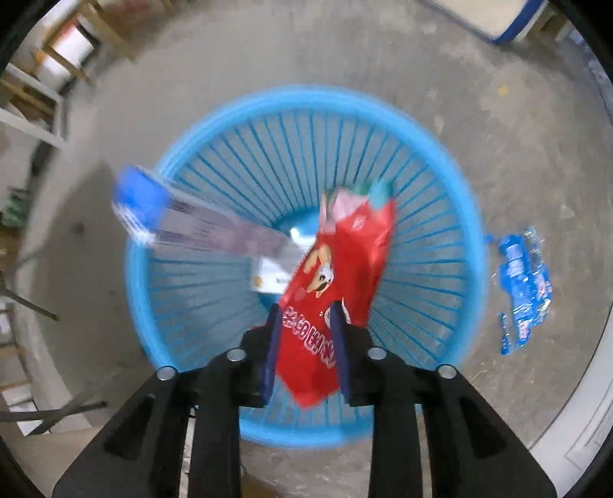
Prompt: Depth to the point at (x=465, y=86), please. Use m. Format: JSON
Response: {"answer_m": 0.326}

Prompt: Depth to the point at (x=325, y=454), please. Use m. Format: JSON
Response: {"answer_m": 0.318}

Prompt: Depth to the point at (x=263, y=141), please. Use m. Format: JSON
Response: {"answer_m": 0.165}

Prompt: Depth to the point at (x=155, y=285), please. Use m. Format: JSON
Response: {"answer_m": 0.154}

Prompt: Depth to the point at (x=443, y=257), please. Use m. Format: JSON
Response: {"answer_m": 0.148}

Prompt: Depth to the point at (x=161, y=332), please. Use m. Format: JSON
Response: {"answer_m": 0.147}

